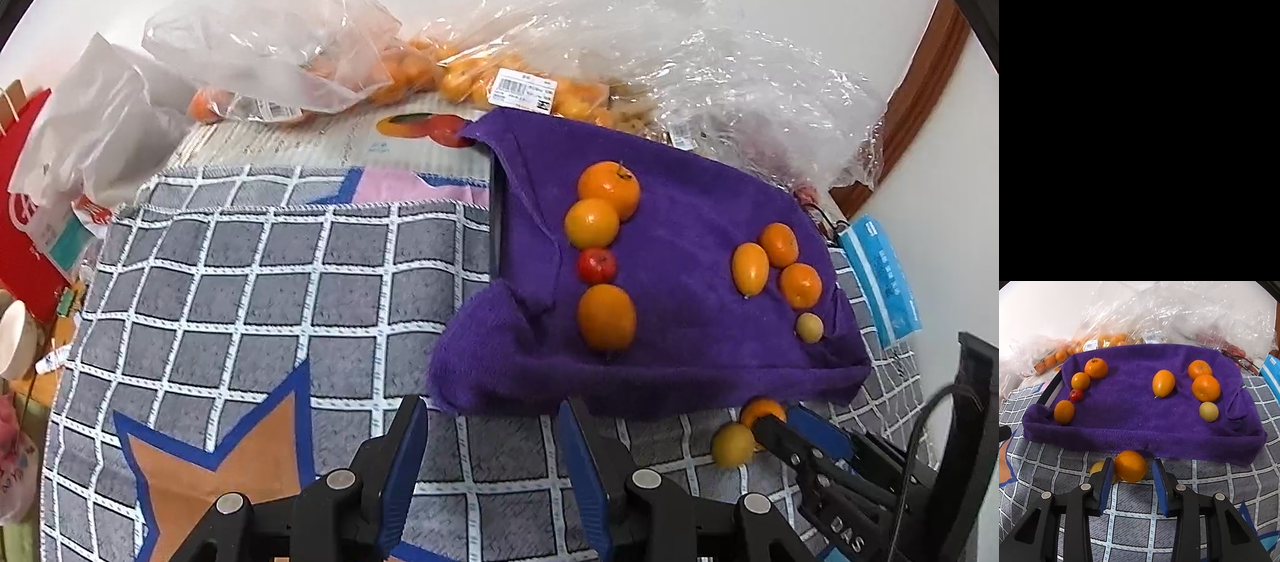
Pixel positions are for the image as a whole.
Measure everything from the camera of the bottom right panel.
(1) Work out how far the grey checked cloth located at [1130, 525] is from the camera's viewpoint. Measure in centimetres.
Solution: ~10.2 cm.
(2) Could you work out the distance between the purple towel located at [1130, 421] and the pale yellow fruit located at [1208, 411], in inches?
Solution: ~3.9 in.
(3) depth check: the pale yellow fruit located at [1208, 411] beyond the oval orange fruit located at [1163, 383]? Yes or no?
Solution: No.
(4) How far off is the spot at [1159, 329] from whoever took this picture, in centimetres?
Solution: ~23.7 cm.
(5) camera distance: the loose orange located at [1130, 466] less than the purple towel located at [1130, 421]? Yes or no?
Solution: Yes.
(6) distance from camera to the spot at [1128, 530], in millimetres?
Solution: ~98 mm.
